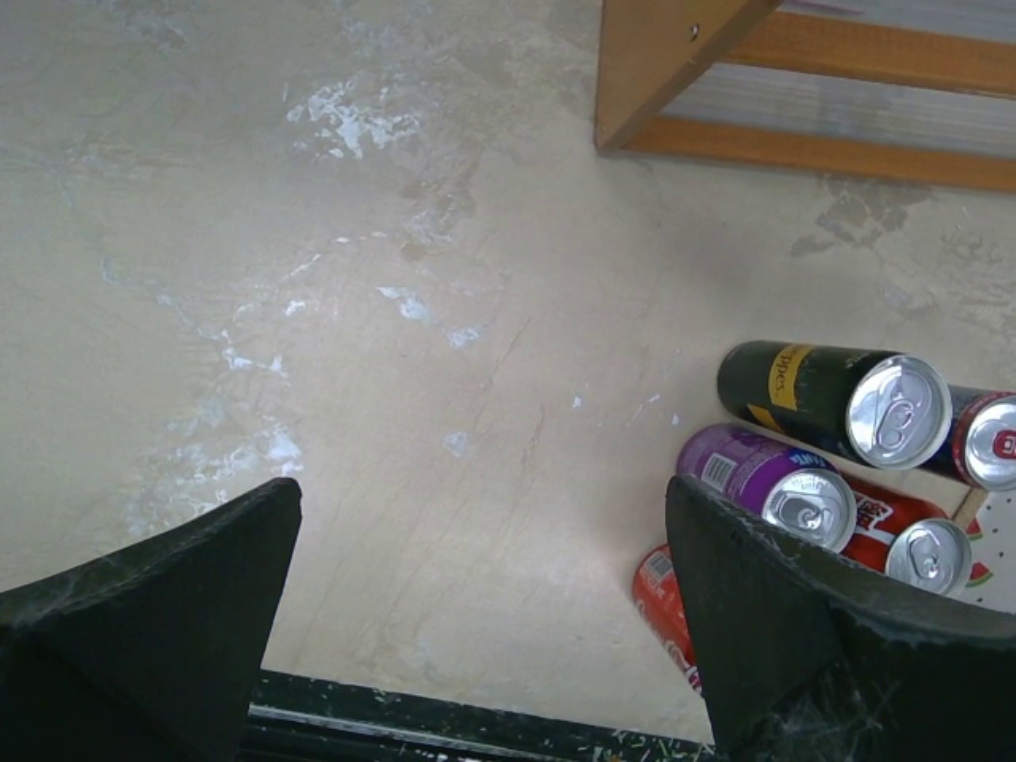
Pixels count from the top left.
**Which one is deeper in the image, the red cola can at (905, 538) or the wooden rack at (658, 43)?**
The red cola can.

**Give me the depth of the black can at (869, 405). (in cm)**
Around 29 cm.

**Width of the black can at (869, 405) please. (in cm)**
Around 5 cm.

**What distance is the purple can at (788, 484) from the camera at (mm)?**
Around 322 mm.

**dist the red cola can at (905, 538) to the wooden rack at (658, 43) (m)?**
Around 0.29 m.

